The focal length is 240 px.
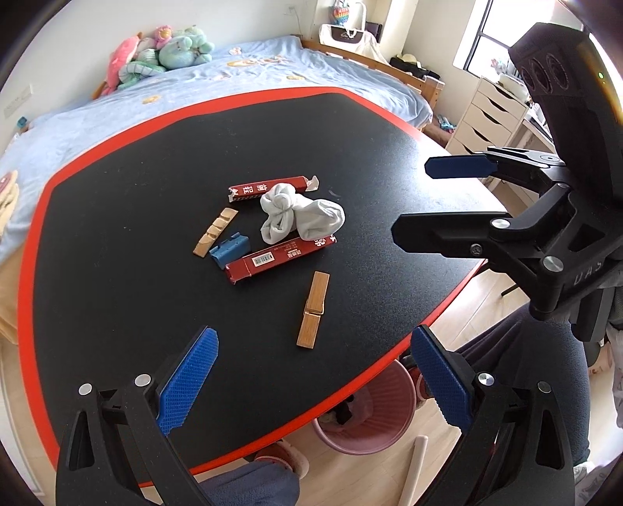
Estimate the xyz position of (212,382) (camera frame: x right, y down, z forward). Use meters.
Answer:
(-0.071, 0.082, 0.142)

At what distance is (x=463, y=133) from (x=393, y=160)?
1375 millimetres

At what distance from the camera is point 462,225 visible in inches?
3.22

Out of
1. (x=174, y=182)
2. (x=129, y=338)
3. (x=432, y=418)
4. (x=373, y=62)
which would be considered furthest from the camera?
(x=373, y=62)

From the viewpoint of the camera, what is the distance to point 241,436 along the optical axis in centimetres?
12.5

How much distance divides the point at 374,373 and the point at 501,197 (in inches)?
71.21

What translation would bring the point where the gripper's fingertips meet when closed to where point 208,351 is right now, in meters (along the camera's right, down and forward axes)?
(-0.049, 0.006, -0.033)

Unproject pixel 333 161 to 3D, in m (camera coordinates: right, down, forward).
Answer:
(0.025, -0.133, 0.290)

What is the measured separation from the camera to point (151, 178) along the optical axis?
0.234m

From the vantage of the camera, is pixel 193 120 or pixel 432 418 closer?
pixel 193 120

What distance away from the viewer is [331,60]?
910 mm

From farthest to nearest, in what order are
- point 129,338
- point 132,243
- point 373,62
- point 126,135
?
point 373,62 → point 126,135 → point 132,243 → point 129,338

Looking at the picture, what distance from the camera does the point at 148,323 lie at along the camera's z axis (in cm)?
15.3

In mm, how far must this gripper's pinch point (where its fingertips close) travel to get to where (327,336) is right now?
48

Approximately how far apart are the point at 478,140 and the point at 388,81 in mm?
785

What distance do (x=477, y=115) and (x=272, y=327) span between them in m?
1.639

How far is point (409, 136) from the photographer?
15.00 inches

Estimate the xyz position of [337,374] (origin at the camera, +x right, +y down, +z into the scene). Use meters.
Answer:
(0.016, 0.079, 0.159)

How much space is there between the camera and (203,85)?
59.0 centimetres

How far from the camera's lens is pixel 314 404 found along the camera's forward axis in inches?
5.70

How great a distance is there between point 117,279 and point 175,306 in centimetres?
7.3

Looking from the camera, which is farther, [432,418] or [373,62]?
[373,62]

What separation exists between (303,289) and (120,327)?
162 mm

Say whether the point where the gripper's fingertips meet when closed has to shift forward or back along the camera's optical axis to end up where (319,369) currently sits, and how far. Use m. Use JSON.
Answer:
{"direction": "forward", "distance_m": 0.028}

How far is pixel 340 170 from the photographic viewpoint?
0.282m

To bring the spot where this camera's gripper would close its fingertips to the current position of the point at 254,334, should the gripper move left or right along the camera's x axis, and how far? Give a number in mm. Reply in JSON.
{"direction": "left", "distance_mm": 44}
